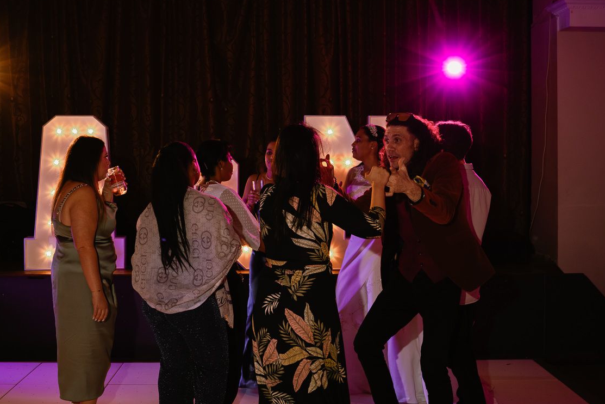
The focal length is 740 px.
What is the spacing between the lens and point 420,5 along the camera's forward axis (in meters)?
6.60

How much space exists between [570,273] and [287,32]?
316 cm

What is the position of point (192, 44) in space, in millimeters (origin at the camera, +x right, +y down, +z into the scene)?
(-1002, -1423, 6595)

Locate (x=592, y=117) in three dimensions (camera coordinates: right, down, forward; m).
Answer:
(2.42, -0.71, 6.15)

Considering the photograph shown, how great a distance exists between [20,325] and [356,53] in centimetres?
362

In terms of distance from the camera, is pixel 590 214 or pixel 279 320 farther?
pixel 590 214

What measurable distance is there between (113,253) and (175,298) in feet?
2.36

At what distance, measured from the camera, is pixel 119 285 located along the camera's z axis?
215 inches

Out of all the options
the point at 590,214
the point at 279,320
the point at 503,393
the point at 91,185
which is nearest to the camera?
the point at 279,320

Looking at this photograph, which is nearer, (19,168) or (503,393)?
(503,393)

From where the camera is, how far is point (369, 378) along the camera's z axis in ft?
11.3

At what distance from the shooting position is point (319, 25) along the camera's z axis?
6579mm

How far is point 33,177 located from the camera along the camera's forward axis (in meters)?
6.59

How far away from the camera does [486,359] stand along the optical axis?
543cm

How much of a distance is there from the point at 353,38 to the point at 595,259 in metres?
2.82

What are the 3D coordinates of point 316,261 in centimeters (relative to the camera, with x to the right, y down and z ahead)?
(5, 23, 285)

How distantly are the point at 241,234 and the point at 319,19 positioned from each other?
12.4ft

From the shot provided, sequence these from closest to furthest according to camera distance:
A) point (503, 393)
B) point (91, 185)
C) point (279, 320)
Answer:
point (279, 320) < point (91, 185) < point (503, 393)

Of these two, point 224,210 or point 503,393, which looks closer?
point 224,210

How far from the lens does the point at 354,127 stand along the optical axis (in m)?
6.65

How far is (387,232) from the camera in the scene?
3.46 m

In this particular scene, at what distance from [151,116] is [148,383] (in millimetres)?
2669

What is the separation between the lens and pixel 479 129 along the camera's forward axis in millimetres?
6680
